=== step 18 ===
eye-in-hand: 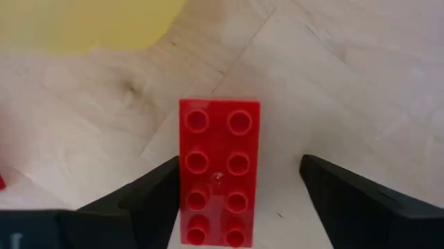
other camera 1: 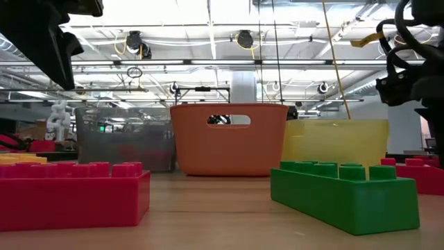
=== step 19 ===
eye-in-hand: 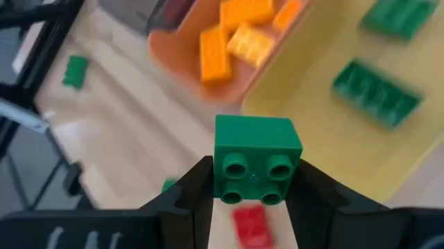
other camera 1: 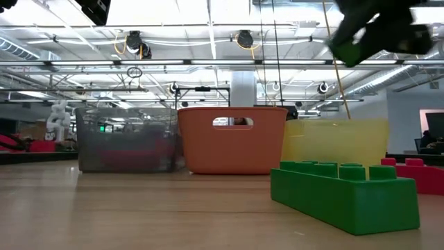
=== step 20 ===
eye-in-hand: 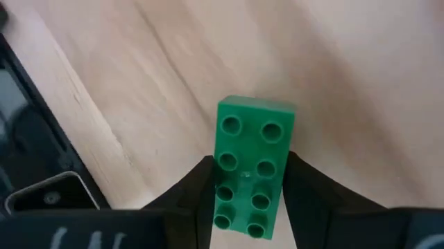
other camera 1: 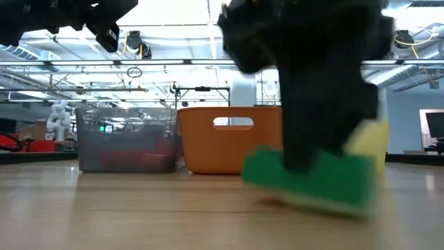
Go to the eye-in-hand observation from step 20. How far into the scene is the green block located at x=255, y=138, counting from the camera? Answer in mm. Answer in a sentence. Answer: The distance between the lens and the green block located at x=255, y=138 is 91 mm.
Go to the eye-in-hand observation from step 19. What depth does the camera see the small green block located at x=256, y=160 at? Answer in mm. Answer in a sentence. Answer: The distance from the camera to the small green block located at x=256, y=160 is 82 mm.
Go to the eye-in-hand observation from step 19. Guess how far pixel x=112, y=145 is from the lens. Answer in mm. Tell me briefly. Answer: The camera's distance to pixel x=112, y=145 comes out to 369 mm.
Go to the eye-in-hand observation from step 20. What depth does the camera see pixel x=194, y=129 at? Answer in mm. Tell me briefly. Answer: Pixel x=194, y=129 has a depth from the camera of 135 mm.
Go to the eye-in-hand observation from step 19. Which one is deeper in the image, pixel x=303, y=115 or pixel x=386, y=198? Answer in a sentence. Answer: From the camera's viewpoint, the farther of pixel x=386, y=198 and pixel x=303, y=115 is pixel x=303, y=115.
